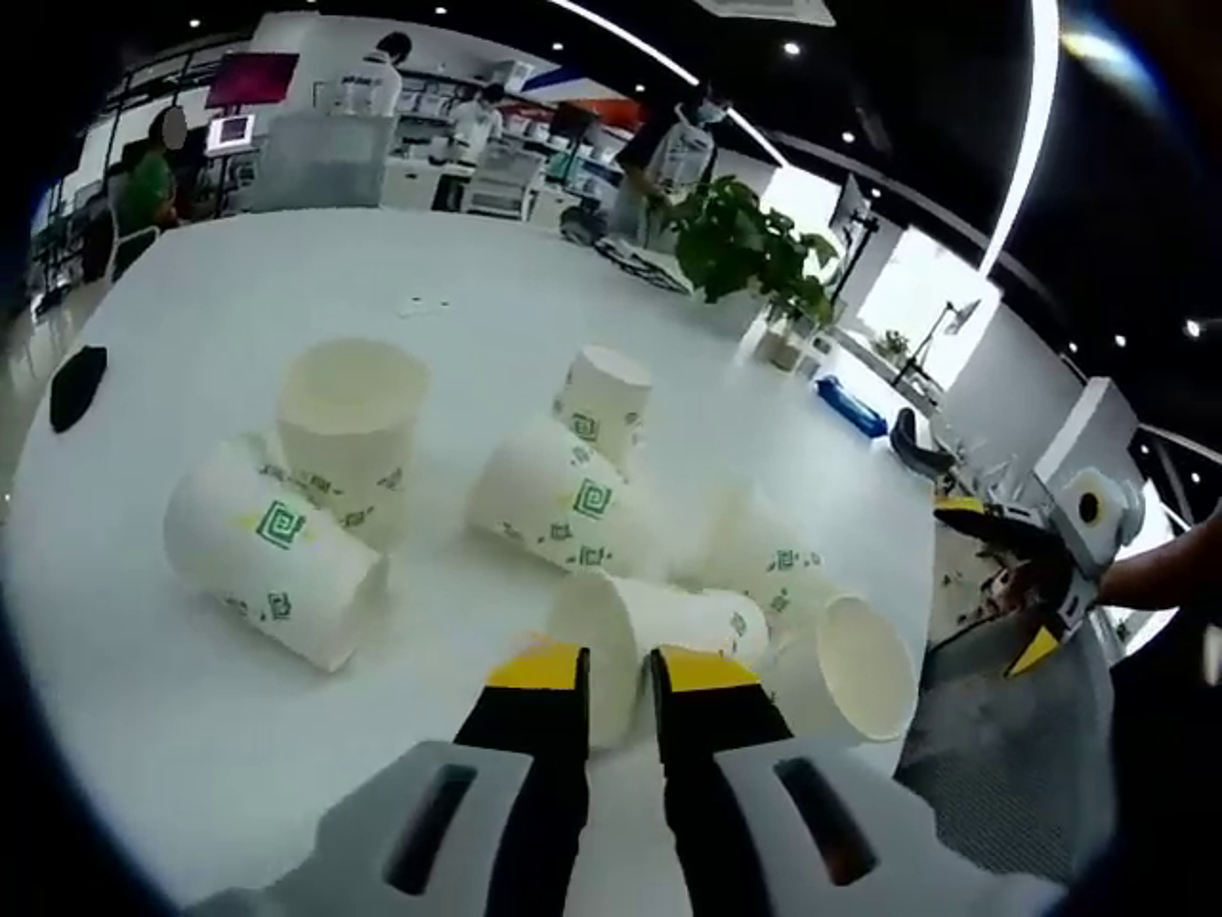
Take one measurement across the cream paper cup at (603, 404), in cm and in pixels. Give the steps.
Real span ≈ 5.3 cm
Opposite edges: (563, 385), (643, 423)
Span in pixels = √((643 − 563)² + (423 − 385)²) = 89 px
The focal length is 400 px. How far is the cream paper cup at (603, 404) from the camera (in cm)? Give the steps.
Depth = focal length × real span / span in pixels = 400 × 5.3 / 89 = 23.8 cm
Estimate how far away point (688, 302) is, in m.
0.86
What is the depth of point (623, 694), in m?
0.11
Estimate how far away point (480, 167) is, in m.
2.14
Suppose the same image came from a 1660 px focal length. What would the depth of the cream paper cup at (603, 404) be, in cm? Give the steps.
Depth = focal length × real span / span in pixels = 1660 × 5.3 / 89 = 98.9 cm
